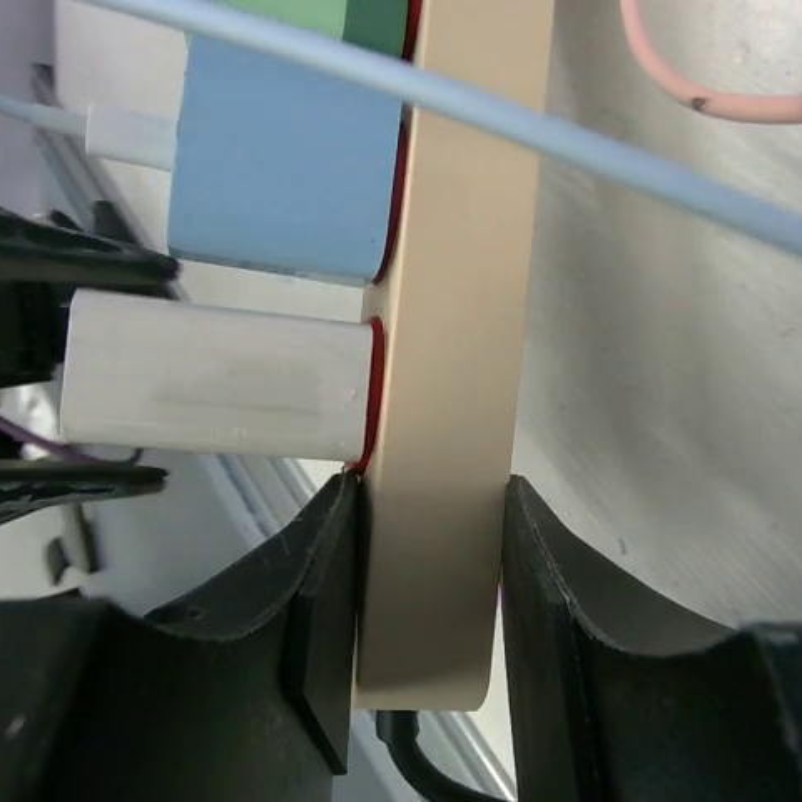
If someone behind the camera can't find the white charger block at 162,375, should I say check to the right or left of the beige socket strip at 448,301?

left

Facing the lens head-on, would the white charger block at 162,375 be off to your left or right?

right

In a mirror-image copy of this picture, where would the beige socket strip at 448,301 be relative to the blue charger at 284,149: left or right?

left

If this photo were turned upside down, which would then appear higher in it: the green USB charger at 375,25 or the beige socket strip at 448,301?

the beige socket strip

